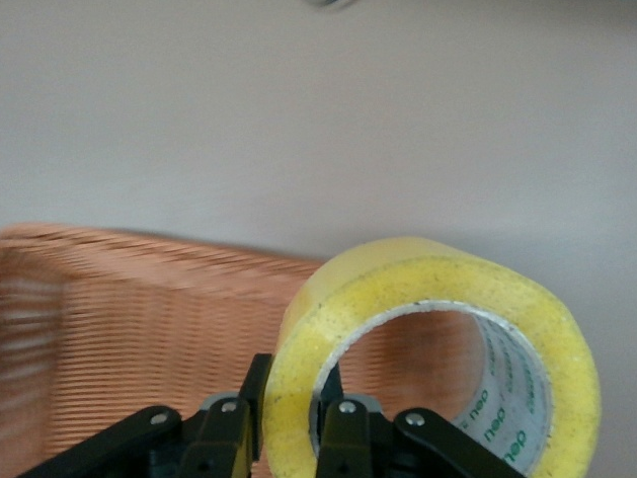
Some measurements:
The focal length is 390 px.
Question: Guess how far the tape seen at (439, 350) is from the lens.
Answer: 29.4 centimetres.

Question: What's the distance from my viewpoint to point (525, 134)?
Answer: 33.6 centimetres.

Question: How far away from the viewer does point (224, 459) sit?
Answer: 8.8 centimetres.

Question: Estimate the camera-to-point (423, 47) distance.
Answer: 33.5 centimetres.

